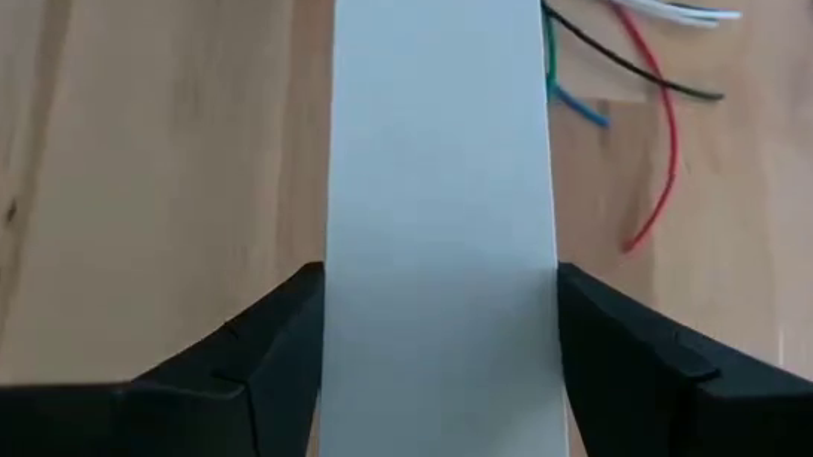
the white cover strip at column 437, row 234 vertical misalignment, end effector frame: 15 mm up
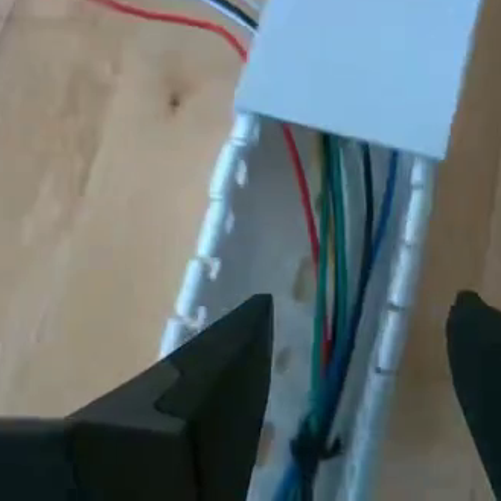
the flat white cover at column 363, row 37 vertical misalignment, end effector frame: 59 mm up
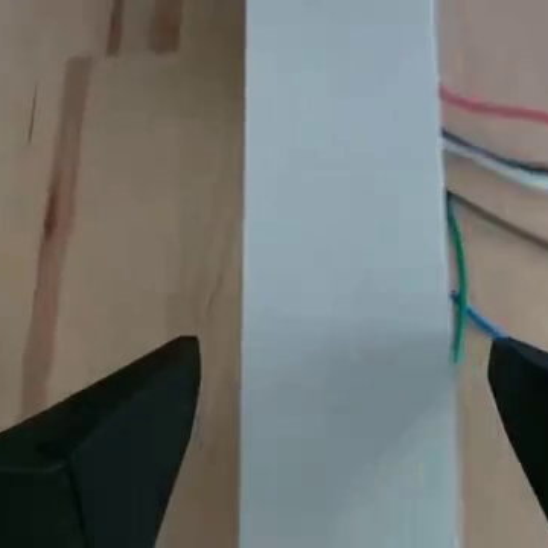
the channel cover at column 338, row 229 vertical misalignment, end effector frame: 25 mm up
